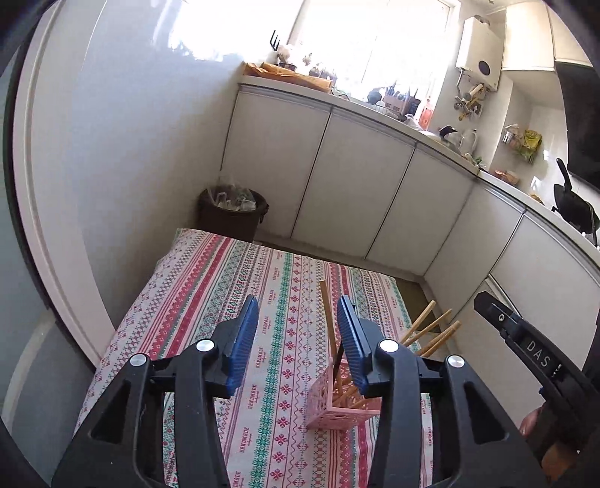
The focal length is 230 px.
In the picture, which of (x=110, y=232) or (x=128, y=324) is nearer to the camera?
(x=128, y=324)

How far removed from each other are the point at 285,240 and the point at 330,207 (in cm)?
27.0

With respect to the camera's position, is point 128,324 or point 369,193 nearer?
point 128,324

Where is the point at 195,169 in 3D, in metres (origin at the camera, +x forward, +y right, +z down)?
(0.704, -0.359, -0.257)

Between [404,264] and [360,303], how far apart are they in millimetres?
781

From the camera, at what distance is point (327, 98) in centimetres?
76.9

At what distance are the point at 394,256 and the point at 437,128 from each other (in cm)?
95.5

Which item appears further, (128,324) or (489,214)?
(489,214)

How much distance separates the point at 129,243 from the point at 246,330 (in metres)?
0.504

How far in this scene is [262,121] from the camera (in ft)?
2.752

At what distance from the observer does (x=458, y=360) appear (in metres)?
0.062

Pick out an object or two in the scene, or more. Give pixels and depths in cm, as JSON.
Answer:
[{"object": "cloth-covered desk", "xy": [195, 308], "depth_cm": 36.7}]

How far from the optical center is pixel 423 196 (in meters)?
0.960

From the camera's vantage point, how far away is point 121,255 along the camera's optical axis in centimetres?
40.0

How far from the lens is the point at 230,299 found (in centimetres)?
41.2

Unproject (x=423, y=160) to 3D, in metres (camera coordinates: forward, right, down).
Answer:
(0.876, 0.544, -0.375)

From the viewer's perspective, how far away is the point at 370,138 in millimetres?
851

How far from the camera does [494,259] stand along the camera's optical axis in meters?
0.699
